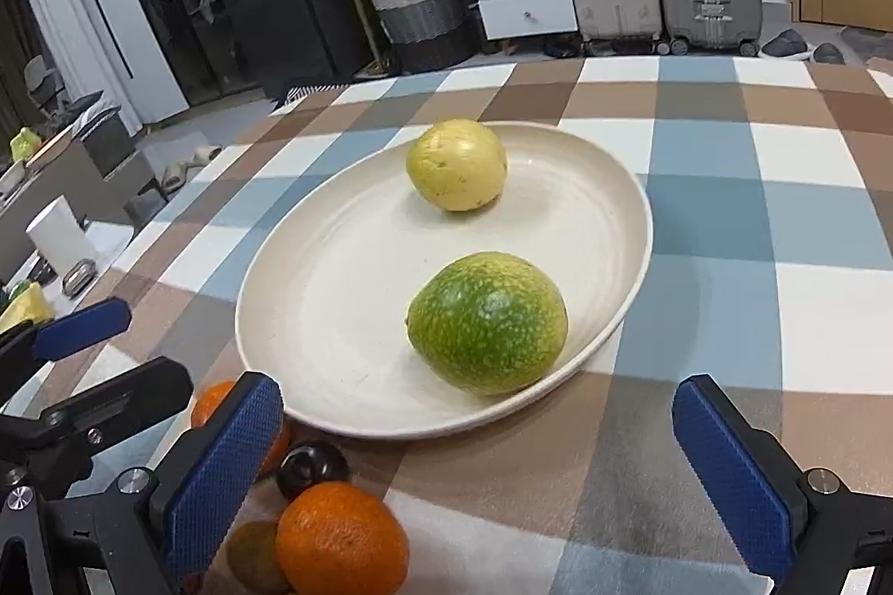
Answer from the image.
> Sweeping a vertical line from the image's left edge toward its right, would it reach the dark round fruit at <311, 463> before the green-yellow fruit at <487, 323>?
Yes.
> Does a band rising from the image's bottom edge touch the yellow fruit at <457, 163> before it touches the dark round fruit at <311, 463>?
No.
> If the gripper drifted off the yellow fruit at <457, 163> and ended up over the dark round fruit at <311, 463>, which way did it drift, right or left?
Left.
